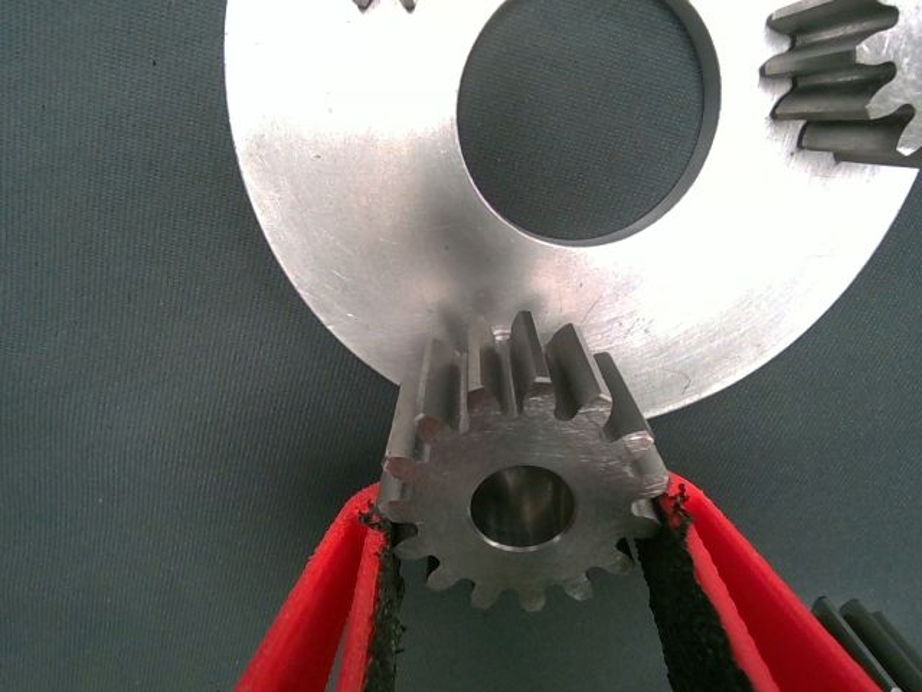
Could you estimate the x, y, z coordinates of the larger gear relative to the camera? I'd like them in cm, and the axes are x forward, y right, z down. (7.5, 0.5, 1.6)
